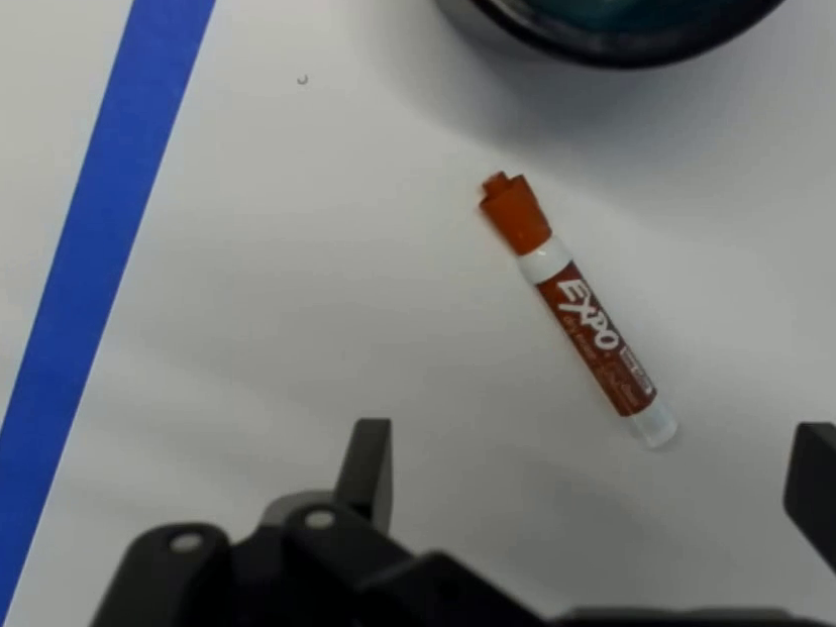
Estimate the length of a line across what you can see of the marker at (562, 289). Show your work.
Real size ≈ 12.6 cm
Edges: (492, 177), (661, 445)
Size in pixels = sqrt((661 - 492)^2 + (445 - 177)^2) = 317 px
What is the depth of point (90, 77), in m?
0.248
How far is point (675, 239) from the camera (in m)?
0.274
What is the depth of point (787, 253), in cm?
27.7
